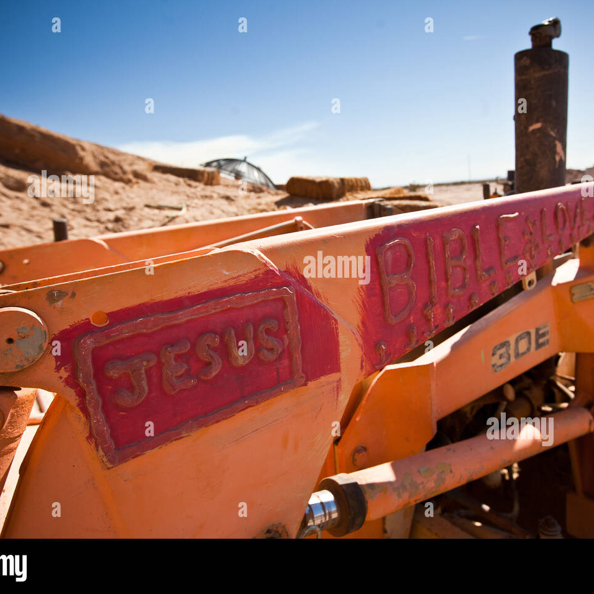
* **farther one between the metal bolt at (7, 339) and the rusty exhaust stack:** rusty exhaust stack
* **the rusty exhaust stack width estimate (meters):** 0.17
